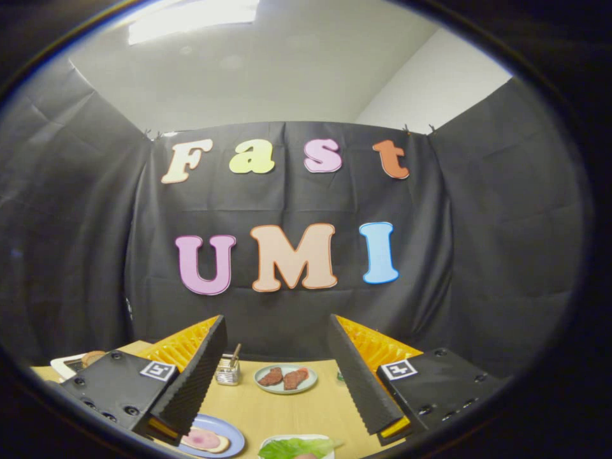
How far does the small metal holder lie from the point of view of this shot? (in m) 0.466 m from the camera.
